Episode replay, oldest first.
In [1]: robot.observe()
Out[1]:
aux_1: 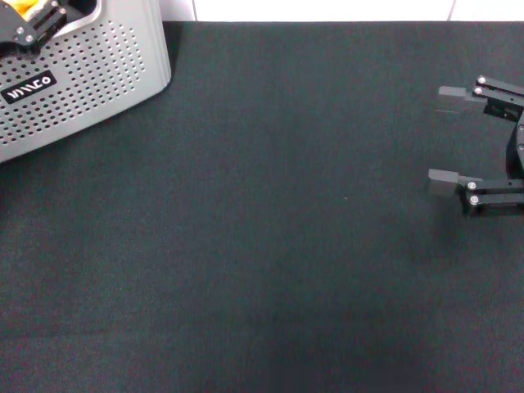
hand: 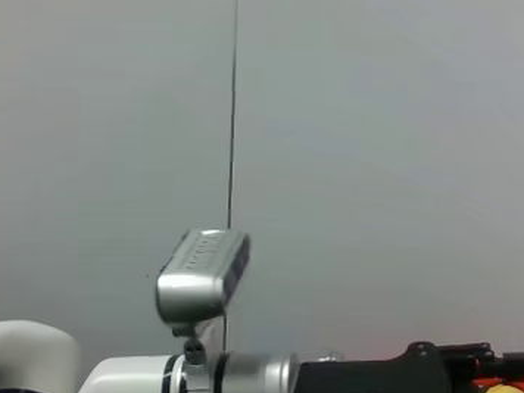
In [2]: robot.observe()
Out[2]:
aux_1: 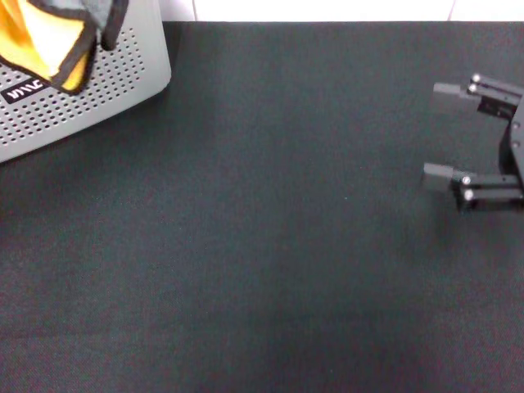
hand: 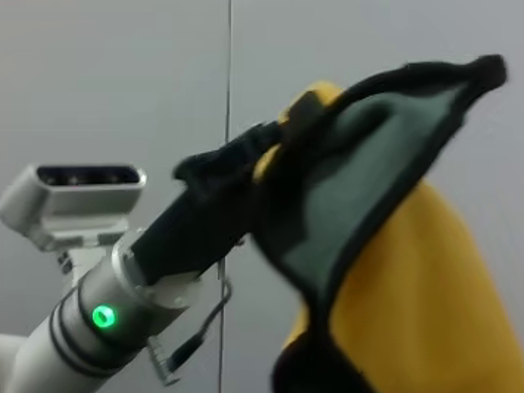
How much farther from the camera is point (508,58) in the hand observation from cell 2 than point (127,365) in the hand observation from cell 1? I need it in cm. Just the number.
29.4
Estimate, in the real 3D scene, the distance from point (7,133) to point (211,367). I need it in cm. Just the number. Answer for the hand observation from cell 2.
27.3
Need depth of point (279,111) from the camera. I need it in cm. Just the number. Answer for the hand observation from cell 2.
83.5
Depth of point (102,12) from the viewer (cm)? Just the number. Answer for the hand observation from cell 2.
80.9
